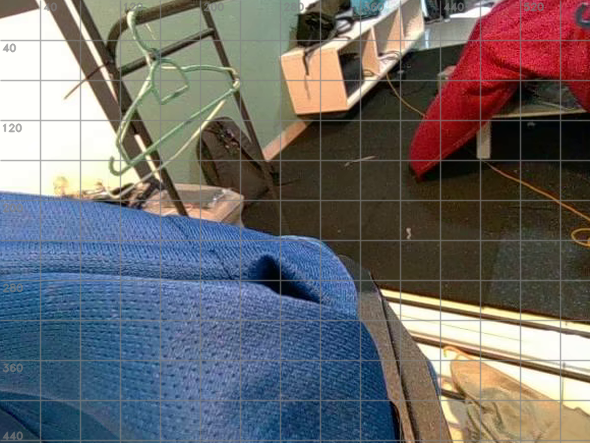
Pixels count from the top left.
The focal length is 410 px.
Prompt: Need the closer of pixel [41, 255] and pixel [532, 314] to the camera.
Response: Pixel [41, 255]

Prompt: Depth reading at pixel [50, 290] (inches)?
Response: Approximately 2.7 inches

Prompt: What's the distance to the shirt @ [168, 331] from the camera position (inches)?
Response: Approximately 2.4 inches

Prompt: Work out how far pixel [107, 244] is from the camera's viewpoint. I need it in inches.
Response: Approximately 2.8 inches

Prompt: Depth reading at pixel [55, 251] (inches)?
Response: Approximately 2.9 inches

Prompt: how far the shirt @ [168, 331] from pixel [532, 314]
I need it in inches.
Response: Approximately 44.8 inches

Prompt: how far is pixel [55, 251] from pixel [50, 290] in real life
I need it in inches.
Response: Approximately 0.3 inches

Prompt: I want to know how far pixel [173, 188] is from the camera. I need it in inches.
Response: Approximately 31.2 inches

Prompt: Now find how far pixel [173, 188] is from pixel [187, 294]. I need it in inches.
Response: Approximately 30.2 inches

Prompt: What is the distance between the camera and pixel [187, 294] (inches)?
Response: Approximately 2.4 inches

